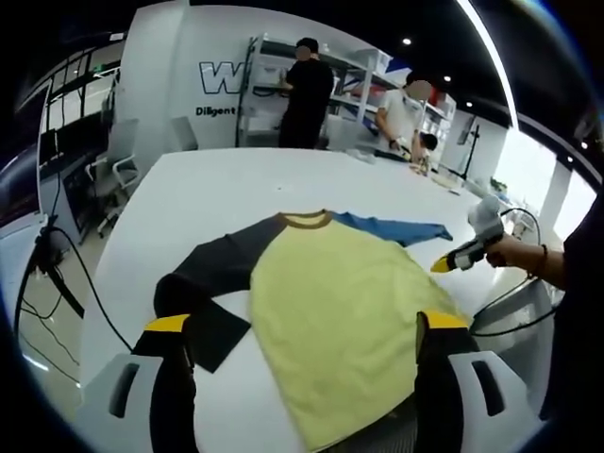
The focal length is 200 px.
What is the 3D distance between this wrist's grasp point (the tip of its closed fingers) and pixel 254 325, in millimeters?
150

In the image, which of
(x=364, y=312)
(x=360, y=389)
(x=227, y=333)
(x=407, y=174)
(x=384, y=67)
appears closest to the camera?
(x=360, y=389)

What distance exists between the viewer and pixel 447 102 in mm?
3379

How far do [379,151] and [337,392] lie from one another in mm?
1786

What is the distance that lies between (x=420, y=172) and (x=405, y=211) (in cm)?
104.9

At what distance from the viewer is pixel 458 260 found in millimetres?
296

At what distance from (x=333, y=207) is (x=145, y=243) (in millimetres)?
482

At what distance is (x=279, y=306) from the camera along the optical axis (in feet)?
0.868

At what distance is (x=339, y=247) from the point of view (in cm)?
40.1

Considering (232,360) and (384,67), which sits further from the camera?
(384,67)

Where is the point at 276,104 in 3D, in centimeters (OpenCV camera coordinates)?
(-41.9, -167.2, 235.7)

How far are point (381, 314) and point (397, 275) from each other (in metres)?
0.111

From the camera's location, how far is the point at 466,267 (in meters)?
0.285

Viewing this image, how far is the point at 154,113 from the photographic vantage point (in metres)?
1.471

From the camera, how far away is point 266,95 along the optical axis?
7.315 feet

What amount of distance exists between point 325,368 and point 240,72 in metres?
2.867

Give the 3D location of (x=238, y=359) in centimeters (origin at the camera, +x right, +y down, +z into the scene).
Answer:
(-8.1, 15.7, 19.0)

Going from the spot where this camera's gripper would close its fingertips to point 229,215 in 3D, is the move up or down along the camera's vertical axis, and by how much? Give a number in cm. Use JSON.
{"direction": "up", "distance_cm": 7.5}

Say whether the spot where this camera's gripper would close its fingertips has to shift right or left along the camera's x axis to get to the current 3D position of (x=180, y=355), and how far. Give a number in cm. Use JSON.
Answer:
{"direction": "left", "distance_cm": 5.6}

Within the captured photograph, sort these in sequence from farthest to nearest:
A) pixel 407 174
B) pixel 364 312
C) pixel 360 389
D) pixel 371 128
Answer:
pixel 371 128 > pixel 407 174 > pixel 364 312 > pixel 360 389

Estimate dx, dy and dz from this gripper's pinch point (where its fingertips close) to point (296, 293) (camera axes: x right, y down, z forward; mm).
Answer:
(-12, 50, 165)

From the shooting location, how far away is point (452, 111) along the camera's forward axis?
357.4 centimetres

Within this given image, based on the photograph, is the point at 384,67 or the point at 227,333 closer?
the point at 227,333

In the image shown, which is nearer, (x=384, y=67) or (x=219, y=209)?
(x=219, y=209)

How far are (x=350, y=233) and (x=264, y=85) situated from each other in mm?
1984

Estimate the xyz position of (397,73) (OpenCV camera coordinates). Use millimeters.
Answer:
(1585, -2666, 2446)

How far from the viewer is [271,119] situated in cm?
200.9
